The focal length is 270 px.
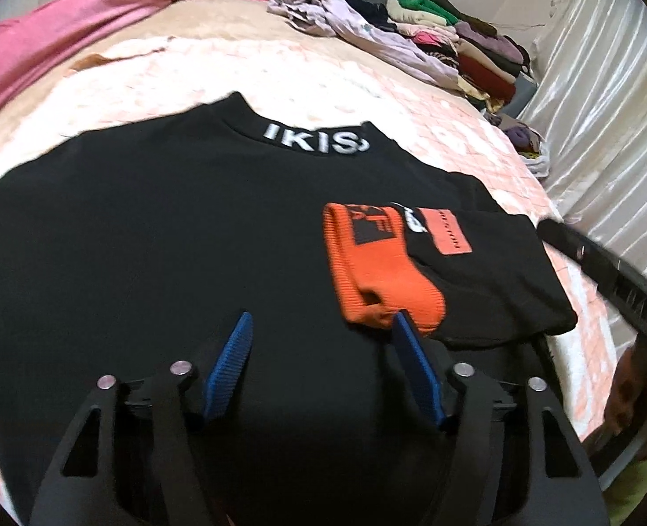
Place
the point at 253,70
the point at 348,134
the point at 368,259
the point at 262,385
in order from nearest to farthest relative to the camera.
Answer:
the point at 262,385 → the point at 368,259 → the point at 348,134 → the point at 253,70

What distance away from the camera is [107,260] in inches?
3.97

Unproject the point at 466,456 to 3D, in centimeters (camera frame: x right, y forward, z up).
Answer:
(3.2, 4.3, -4.4)

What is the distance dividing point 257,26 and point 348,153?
1.857 ft

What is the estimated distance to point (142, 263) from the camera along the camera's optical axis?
0.355 feet

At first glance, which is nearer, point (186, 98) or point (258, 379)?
point (258, 379)

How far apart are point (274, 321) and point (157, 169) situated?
0.11m

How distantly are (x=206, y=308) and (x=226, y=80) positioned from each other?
27.3 cm

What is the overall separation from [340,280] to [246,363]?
66 mm

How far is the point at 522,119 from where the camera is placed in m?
1.27

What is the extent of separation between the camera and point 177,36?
0.31 metres

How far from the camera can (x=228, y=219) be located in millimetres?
137

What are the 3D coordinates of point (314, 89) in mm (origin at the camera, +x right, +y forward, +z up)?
(-11, 291, 218)

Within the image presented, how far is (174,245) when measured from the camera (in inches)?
4.68

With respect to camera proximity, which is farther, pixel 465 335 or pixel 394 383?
pixel 465 335

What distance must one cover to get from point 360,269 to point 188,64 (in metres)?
0.34

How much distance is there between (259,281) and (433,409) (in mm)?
95

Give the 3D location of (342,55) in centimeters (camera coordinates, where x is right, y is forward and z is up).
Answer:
(4.2, 45.4, 44.0)

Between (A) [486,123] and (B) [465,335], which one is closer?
(B) [465,335]

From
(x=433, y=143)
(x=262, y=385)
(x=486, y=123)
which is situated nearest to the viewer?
(x=262, y=385)

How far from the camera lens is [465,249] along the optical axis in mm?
201

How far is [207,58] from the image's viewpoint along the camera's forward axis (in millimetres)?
271

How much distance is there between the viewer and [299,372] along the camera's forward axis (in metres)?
0.12
